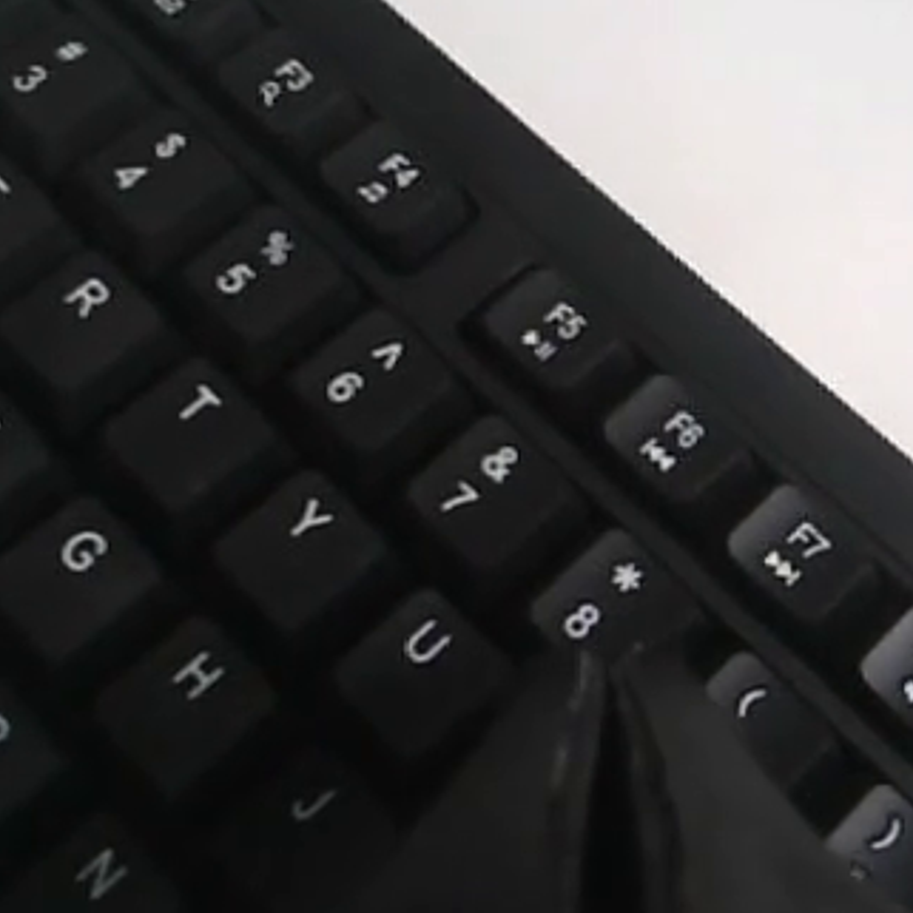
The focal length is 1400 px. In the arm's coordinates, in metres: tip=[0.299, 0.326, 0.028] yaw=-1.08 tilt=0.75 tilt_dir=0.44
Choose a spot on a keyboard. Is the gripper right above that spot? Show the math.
Keyboard: at (180, 396)
Spot straight below the gripper: (588, 849)
Gap right in the image ≈ -0.046 m
Gap up in the image ≈ 0.047 m
Image right, in the arm's axes = (cos(yaw), sin(yaw)) = (cos(-1.08), sin(-1.08)) = (0.471, -0.882)
Image up, in the arm's axes = (-sin(yaw), cos(yaw)) = (0.882, 0.471)
Move = gap right * image right + gap up * image up = -0.046 * (0.471, -0.882) + 0.047 * (0.882, 0.471) = (0.020, 0.063) m
Target = tip + move = (0.299, 0.326) + (0.020, 0.063) = (0.319, 0.389) m
Length of the move = sqrt(0.020^2 + 0.063^2) = 0.066 m
Lined up (within 0.02 m)? 0.066 >= 0.02, so no
